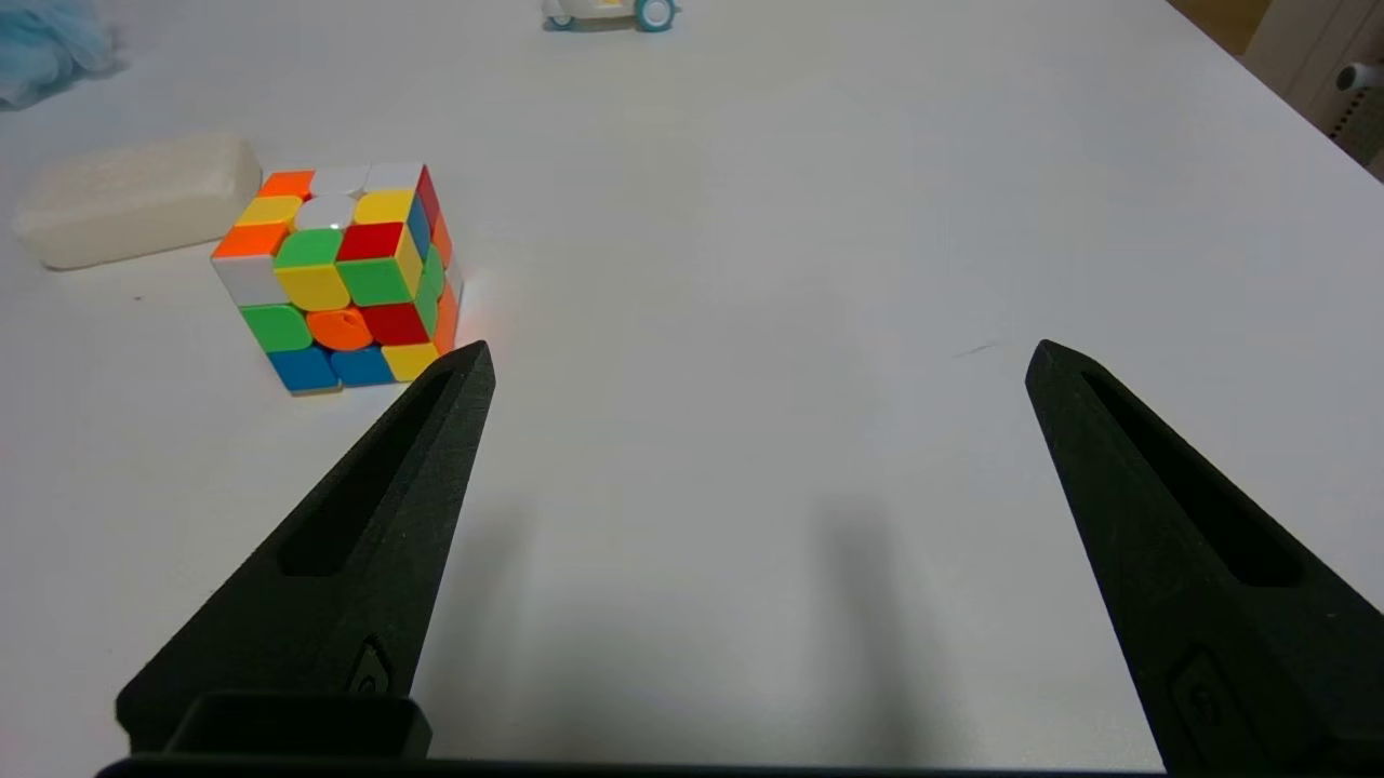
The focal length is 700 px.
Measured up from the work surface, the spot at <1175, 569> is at 11.3 centimetres.
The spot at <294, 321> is 3.5 centimetres above the work surface.
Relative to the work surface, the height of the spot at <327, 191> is 5.9 centimetres.
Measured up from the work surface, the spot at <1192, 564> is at 11.6 centimetres.
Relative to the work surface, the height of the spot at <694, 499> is 0.0 centimetres.
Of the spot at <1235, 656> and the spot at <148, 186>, the spot at <1235, 656> is higher.
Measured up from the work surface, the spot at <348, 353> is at 1.8 centimetres.
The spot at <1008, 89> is 0.0 centimetres above the work surface.
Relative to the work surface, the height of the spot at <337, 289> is 4.7 centimetres.
